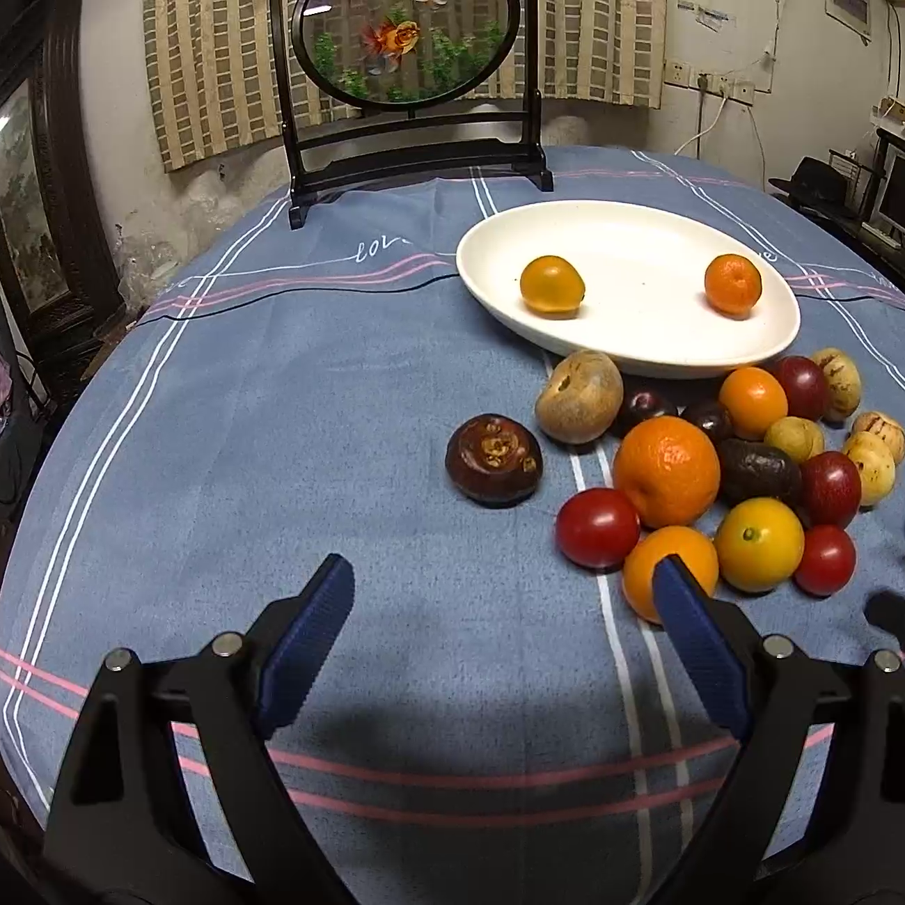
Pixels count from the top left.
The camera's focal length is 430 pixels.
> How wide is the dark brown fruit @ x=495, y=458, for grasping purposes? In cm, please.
Maybe 4.2 cm.
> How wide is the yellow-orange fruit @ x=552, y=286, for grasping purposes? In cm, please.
Maybe 4.2 cm.
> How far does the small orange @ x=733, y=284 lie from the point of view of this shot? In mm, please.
Roughly 257 mm.
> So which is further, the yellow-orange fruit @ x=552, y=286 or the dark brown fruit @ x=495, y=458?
The yellow-orange fruit, it's more distant.
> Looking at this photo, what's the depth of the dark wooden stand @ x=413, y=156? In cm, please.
It's 49.8 cm away.
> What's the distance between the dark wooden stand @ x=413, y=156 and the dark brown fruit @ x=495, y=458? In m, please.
Around 0.532 m.
